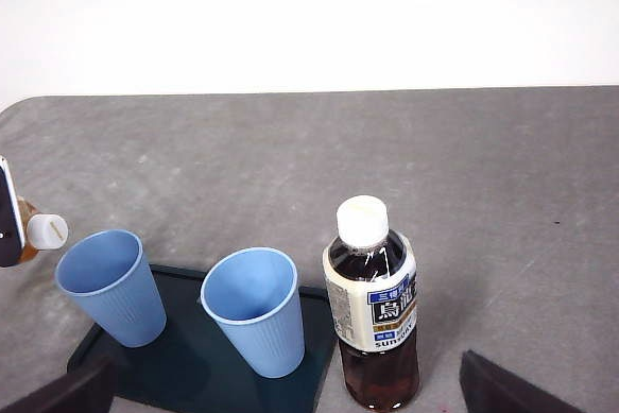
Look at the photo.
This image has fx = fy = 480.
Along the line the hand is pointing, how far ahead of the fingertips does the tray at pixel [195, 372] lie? About 293 millimeters
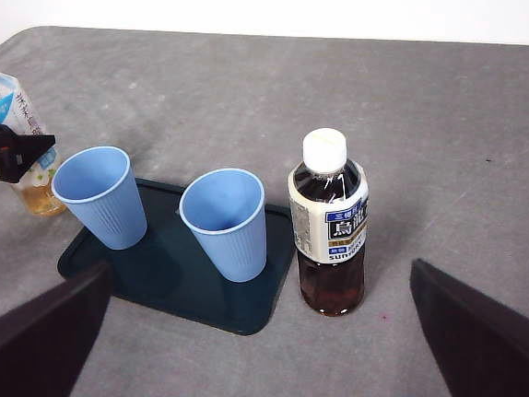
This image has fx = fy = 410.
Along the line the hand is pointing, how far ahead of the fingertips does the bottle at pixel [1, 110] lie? About 336 millimeters
